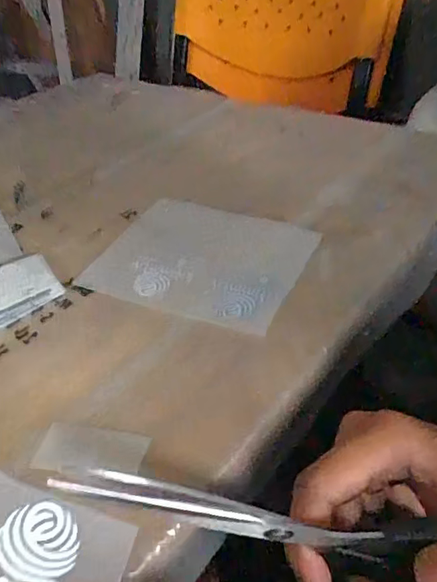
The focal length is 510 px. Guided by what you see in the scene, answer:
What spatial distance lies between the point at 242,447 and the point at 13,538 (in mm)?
110

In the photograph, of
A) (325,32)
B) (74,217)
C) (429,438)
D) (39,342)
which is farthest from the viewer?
(325,32)

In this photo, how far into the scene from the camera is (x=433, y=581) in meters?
0.17

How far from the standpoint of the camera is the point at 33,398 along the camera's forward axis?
10.76 inches

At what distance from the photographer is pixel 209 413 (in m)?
0.26

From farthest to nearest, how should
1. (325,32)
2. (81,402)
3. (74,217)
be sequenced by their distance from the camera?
(325,32) > (74,217) > (81,402)

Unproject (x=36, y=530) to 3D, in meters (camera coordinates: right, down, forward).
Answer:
(-0.058, 0.076, 0.164)

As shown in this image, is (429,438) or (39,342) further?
(39,342)

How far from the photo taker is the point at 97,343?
30.1cm

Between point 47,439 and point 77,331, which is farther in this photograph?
point 77,331

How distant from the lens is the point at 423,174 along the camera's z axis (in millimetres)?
422

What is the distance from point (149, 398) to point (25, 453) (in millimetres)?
65

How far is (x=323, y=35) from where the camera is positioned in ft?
3.18

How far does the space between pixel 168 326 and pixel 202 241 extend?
0.269ft

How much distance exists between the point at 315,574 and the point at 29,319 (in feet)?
0.71

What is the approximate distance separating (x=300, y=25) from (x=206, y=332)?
845 millimetres

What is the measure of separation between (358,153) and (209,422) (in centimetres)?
34.0

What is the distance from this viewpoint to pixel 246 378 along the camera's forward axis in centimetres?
27.4

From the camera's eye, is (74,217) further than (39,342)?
Yes

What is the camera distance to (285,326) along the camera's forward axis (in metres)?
0.30

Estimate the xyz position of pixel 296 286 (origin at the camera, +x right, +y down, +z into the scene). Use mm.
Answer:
(49, -3, 319)

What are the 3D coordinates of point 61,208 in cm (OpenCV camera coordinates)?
(-13.6, -7.1, 43.1)

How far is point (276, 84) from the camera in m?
1.04
